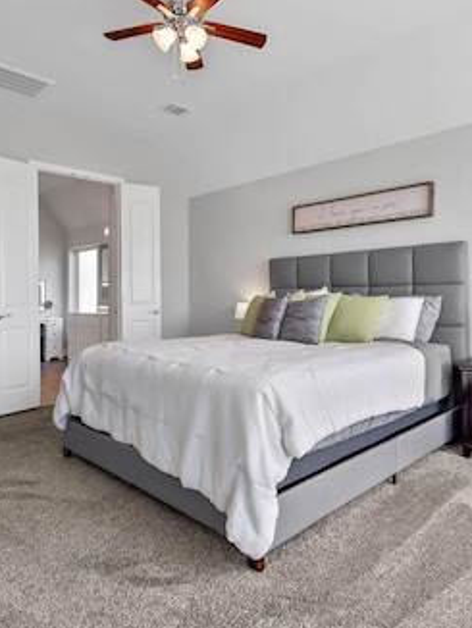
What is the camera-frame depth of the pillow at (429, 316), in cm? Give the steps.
Opposite edges: (434, 295), (423, 343)
True size across the line of sight ≈ 37.0 cm
Apparent size = √((434 - 423)² + (343 - 295)²) = 49 px
Focal length ≈ 470 px
Distance from the camera = focal length · true size / apparent size = 470 · 37.0 / 49 = 354.9 cm
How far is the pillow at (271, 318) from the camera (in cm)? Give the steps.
Opposite edges: (275, 298), (265, 339)
True size across the line of sight ≈ 34.3 cm
Apparent size = √((275 - 265)² + (339 - 298)²) = 42 px
Distance from the camera = focal length · true size / apparent size = 470 · 34.3 / 42 = 383.8 cm
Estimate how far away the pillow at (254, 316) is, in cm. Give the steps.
Opposite edges: (266, 294), (242, 334)
True size across the line of sight ≈ 39.9 cm
Apparent size = √((266 - 242)² + (334 - 294)²) = 47 px
Distance from the camera = focal length · true size / apparent size = 470 · 39.9 / 47 = 399.0 cm
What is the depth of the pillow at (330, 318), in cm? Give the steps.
Opposite edges: (338, 292), (324, 340)
True size across the line of sight ≈ 38.5 cm
Apparent size = √((338 - 324)² + (340 - 292)²) = 50 px
Distance from the camera = focal length · true size / apparent size = 470 · 38.5 / 50 = 361.9 cm
